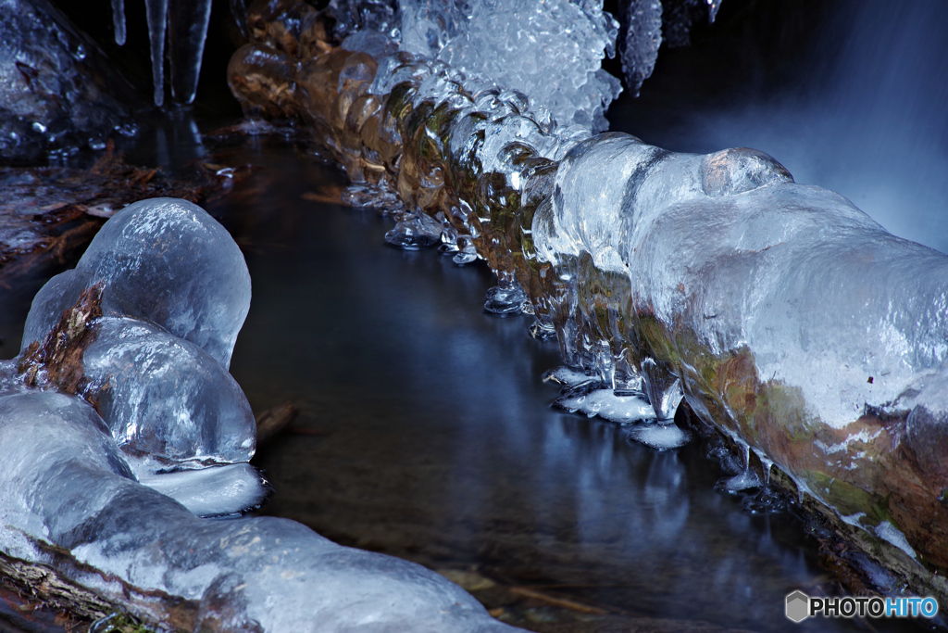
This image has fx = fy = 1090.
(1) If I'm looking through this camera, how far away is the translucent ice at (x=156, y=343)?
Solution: 59.6 cm
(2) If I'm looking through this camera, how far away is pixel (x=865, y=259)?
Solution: 49.2 cm
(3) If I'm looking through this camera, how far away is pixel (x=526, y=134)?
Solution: 80.2 cm
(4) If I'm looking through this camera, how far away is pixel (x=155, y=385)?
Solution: 58.2 cm
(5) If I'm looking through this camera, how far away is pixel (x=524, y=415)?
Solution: 63.7 cm
